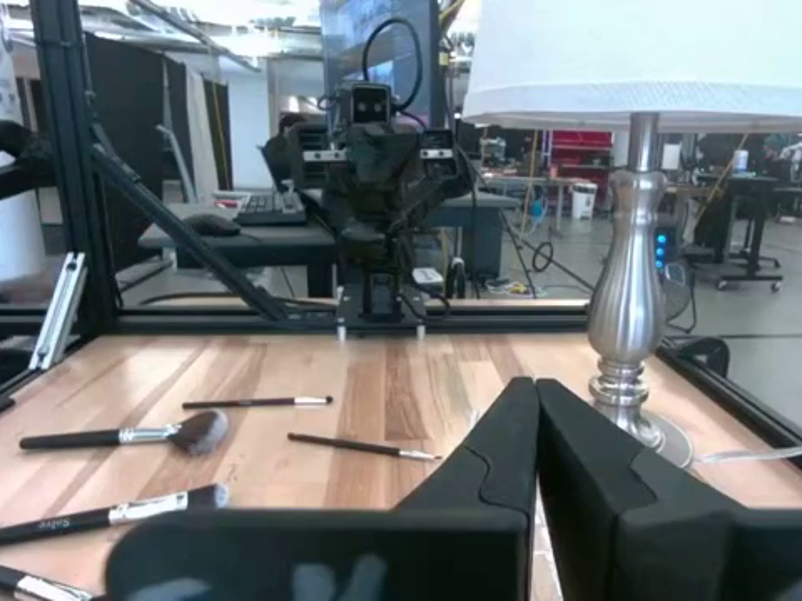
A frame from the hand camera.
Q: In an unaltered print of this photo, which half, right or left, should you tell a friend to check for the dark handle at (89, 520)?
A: Left
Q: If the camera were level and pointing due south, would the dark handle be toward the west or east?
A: East
